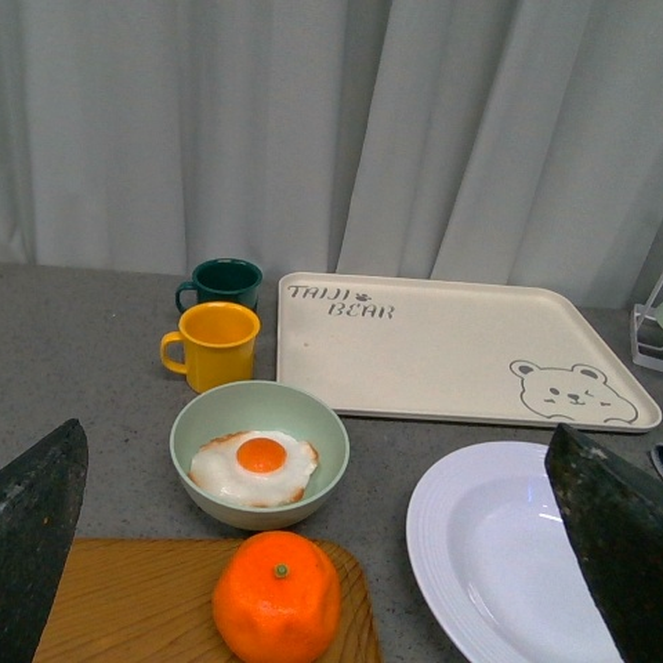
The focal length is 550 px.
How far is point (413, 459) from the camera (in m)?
0.48
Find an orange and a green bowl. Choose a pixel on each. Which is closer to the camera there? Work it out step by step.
Orange: at (276, 593), depth ~ 29.5 cm
Green bowl: at (252, 404), depth ~ 46.6 cm
Comparison: 29.5 < 46.6
Closer: orange
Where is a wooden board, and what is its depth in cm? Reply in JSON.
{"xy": [131, 601], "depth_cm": 34.4}
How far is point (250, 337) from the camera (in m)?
0.51
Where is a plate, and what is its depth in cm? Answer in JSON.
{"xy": [497, 572], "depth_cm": 38.3}
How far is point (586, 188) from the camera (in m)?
0.64
